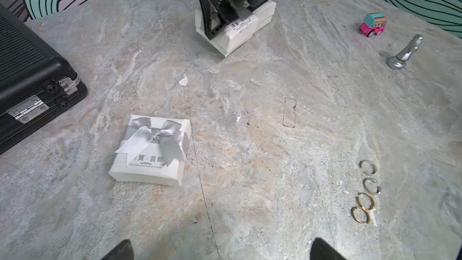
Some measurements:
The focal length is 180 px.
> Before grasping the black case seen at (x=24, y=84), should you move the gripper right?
no
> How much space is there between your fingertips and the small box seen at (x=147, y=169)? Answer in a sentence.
Measured from the fingertips, the small box seen at (x=147, y=169) is 12.9 centimetres away.
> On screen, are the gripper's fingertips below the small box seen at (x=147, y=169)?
Yes.
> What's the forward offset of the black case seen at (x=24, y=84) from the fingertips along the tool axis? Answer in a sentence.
To be level with the black case seen at (x=24, y=84), the gripper must still advance 15.7 centimetres.
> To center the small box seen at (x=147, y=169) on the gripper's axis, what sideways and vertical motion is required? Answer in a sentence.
The in-plane displacement from the gripper axis to the small box seen at (x=147, y=169) amounts to 8.0 centimetres left and 2.5 centimetres down.
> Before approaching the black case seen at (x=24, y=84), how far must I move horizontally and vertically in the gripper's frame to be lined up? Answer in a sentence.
Aligning the claw with the black case seen at (x=24, y=84) in the gripper's own frame takes 23.2 centimetres left and 4.8 centimetres up.
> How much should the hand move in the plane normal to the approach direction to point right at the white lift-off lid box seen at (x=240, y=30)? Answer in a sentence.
To line the gripper up with the white lift-off lid box seen at (x=240, y=30) in its own frame, it should move 3.0 centimetres right and 10.5 centimetres up.
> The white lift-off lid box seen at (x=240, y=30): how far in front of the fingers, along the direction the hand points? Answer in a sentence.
In the pointing direction, the distance still to close between the jaws and the white lift-off lid box seen at (x=240, y=30) is 27.2 centimetres.
